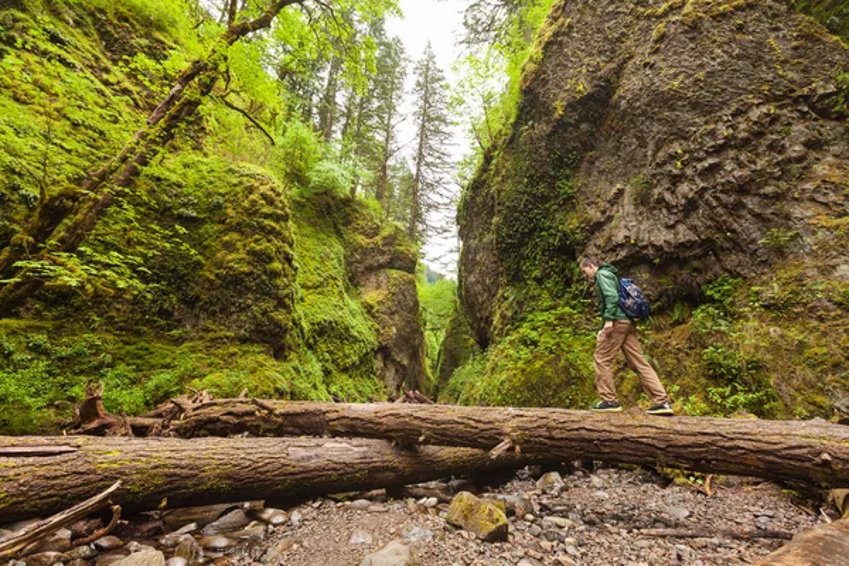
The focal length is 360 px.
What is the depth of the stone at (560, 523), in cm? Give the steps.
Opposite edges: (542, 519), (574, 525)
Actual span ≈ 35.0 cm
Span in pixels = √((574 − 542)² + (525 − 519)²) = 33 px
Distance = focal length × actual span / span in pixels = 360 × 35.0 / 33 = 381.8 cm
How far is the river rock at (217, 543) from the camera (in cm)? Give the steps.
Opposite edges: (201, 543), (237, 541)
Actual span ≈ 34.5 cm
Span in pixels = √((237 − 201)² + (543 − 541)²) = 36 px
Distance = focal length × actual span / span in pixels = 360 × 34.5 / 36 = 345.0 cm
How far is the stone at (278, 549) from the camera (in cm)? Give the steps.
Opposite edges: (264, 562), (295, 539)
Actual span ≈ 35.7 cm
Span in pixels = √((295 − 264)² + (562 − 539)²) = 39 px
Distance = focal length × actual span / span in pixels = 360 × 35.7 / 39 = 329.5 cm
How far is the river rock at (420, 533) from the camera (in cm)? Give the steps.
Opposite edges: (403, 533), (433, 533)
Actual span ≈ 29.4 cm
Span in pixels = 433 − 403 = 30 px
Distance = focal length × actual span / span in pixels = 360 × 29.4 / 30 = 352.8 cm
